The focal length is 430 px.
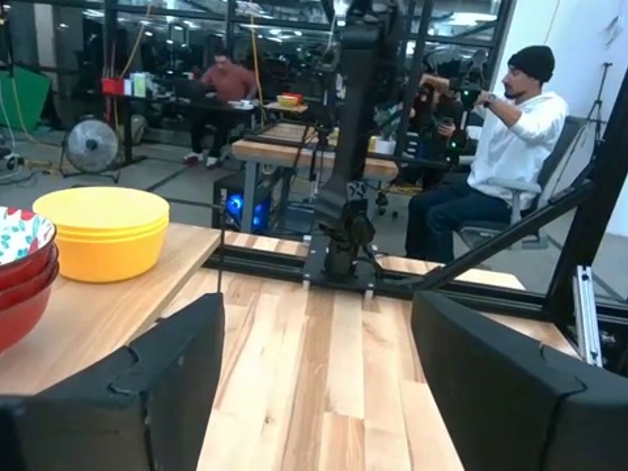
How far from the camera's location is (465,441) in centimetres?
8.5

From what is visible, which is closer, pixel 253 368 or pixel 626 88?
pixel 253 368

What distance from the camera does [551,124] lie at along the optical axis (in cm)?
194.1

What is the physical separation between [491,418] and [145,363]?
2.38 inches

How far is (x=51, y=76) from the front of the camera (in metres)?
4.333

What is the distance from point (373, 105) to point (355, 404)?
409 millimetres

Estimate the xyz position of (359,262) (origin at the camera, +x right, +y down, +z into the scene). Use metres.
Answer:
(0.077, 0.047, 0.745)

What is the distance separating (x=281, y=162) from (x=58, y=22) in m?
3.871

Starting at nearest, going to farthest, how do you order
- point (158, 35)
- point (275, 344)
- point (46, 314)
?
point (46, 314)
point (275, 344)
point (158, 35)

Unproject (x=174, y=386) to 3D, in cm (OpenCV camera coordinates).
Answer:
(-2.3, 2.5, 6.9)

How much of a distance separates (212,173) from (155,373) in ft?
15.064

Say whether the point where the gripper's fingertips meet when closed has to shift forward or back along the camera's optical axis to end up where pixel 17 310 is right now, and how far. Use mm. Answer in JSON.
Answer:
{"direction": "forward", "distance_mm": 119}

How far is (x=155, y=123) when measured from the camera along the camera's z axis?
4.595 meters

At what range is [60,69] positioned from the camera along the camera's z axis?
430.5cm

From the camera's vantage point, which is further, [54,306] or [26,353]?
[54,306]

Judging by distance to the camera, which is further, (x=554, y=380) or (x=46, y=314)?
(x=46, y=314)

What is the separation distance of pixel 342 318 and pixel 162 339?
0.586m

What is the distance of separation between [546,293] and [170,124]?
4573mm

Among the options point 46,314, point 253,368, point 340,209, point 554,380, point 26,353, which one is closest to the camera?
point 554,380

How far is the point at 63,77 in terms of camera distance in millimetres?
4331

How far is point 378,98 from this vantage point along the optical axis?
0.626m

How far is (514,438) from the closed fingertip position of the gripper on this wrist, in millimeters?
51

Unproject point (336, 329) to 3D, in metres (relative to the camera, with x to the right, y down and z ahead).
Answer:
(0.032, 0.136, 0.618)

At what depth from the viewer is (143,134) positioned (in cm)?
473.7

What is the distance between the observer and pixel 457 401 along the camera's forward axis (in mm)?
88

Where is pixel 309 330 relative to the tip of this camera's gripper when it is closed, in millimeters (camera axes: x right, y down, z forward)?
(-10, 115, 495)

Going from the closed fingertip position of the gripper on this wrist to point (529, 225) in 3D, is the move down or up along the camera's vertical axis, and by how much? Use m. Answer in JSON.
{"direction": "up", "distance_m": 0.035}
